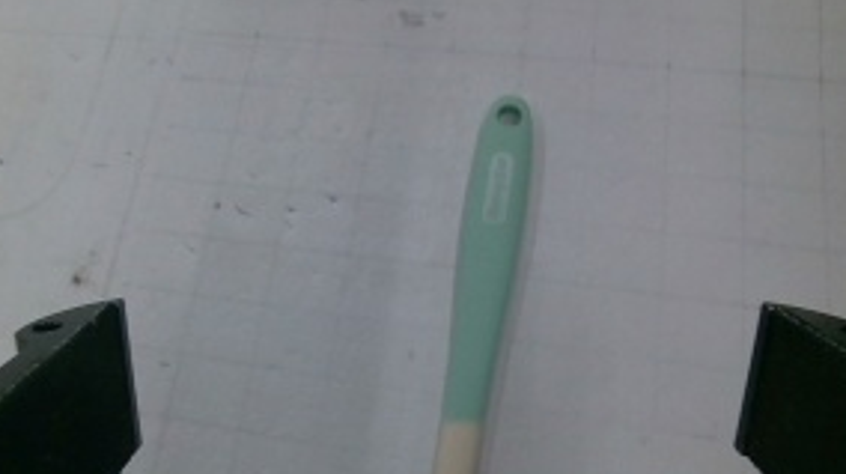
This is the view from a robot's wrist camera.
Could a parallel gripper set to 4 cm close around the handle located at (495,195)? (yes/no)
yes
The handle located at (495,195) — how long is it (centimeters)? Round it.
roughly 11 cm
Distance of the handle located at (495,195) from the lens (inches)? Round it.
roughly 8 in
